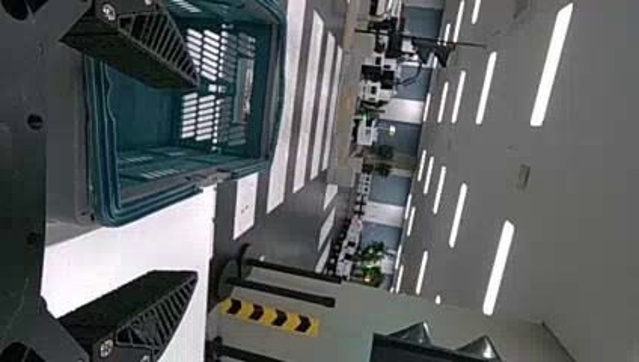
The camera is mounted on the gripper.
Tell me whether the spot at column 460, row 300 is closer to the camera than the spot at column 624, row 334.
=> No.
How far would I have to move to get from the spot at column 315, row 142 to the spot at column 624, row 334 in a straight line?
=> Roughly 3.9 metres.
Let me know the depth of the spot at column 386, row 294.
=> Roughly 3.0 metres.
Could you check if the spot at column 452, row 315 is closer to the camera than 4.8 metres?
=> Yes.
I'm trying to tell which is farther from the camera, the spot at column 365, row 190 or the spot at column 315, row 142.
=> The spot at column 365, row 190.
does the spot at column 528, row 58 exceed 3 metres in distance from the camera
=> Yes.
